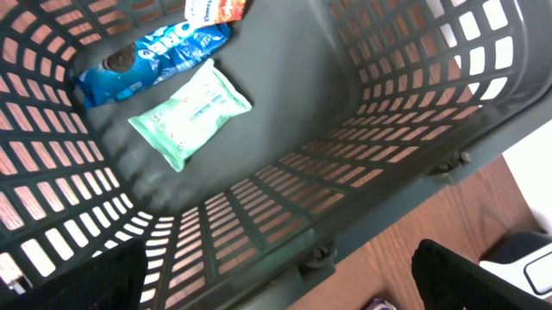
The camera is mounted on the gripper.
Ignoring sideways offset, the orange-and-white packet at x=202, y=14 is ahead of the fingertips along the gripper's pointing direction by 0.288 m.
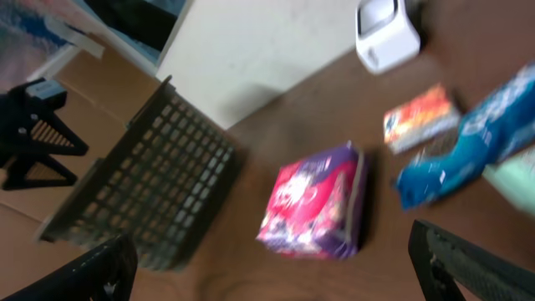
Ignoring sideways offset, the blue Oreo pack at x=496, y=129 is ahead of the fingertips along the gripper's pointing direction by 0.131 m.
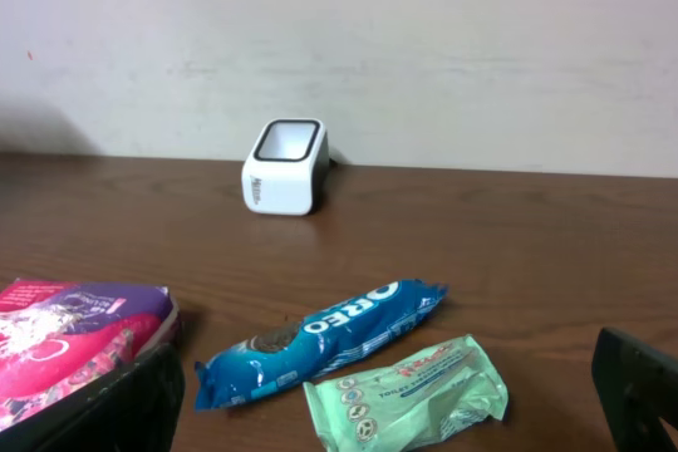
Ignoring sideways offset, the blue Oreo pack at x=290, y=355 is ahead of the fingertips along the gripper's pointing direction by 0.140 m.
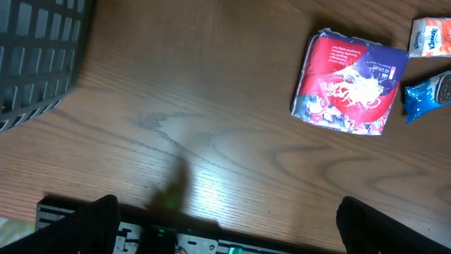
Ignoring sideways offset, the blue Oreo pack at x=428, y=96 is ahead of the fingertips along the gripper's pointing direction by 0.264 m.
